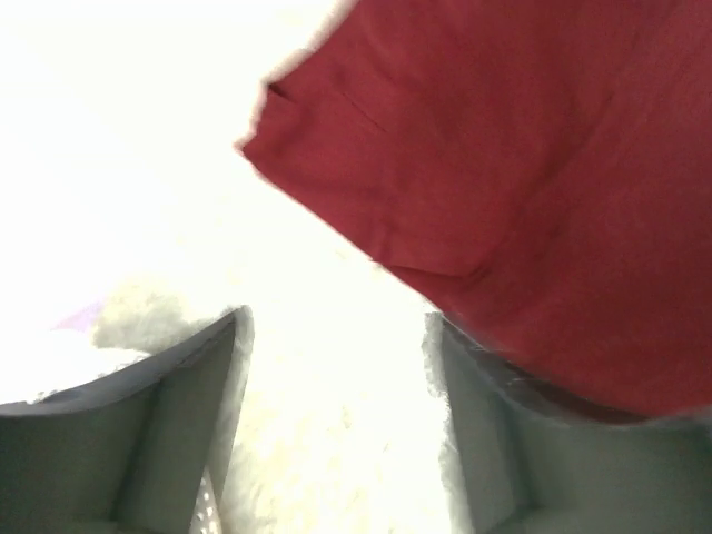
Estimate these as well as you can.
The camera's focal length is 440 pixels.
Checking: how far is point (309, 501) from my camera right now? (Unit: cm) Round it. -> 32
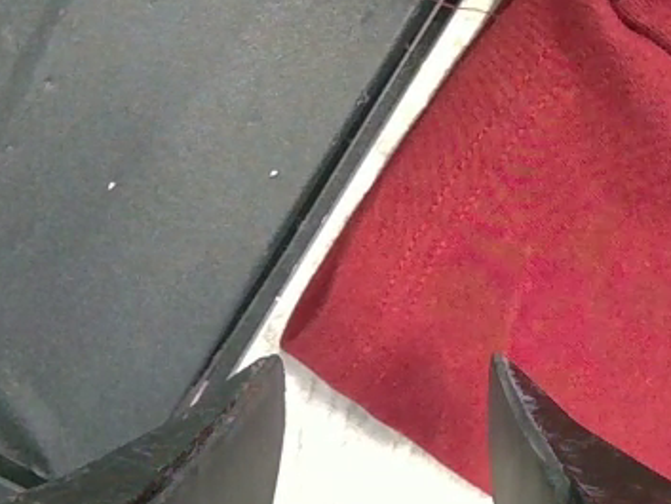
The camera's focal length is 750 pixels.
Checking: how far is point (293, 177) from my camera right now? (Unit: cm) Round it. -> 18
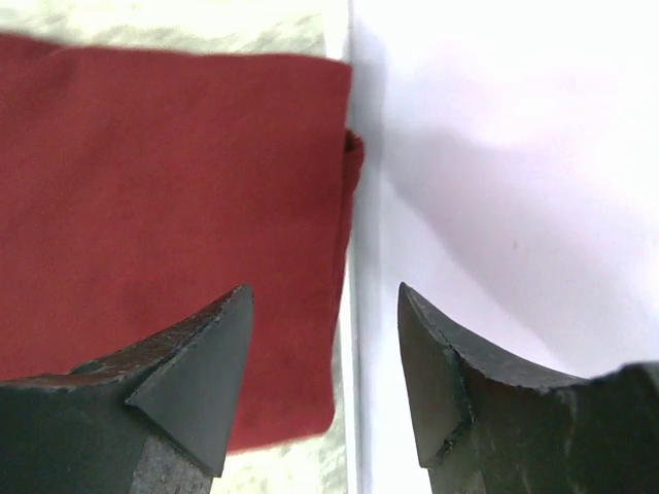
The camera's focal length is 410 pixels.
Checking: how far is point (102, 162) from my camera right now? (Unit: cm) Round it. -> 17
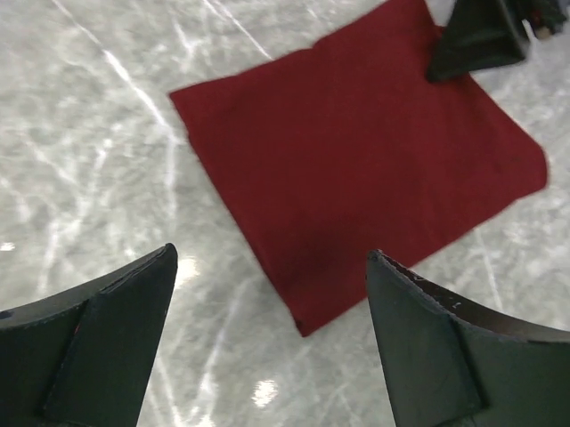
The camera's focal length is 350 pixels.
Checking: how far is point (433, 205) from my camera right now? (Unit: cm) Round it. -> 30
